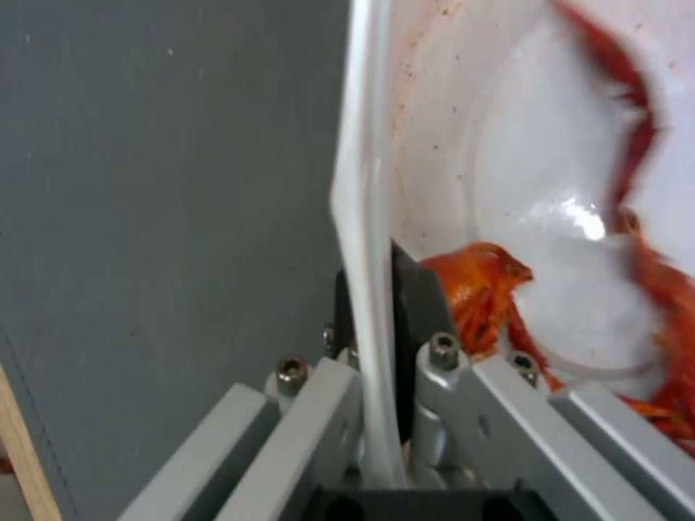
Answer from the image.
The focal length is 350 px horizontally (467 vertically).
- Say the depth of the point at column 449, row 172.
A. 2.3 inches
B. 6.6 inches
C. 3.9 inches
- B.
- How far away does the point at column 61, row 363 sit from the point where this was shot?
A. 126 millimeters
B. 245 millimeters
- A.
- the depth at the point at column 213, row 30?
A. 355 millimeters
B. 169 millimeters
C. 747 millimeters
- B.
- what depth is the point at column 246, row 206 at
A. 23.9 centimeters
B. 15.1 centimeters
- B.
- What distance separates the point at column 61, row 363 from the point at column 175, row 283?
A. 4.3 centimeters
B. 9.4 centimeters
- A.
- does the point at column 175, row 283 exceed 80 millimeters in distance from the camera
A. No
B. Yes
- B.
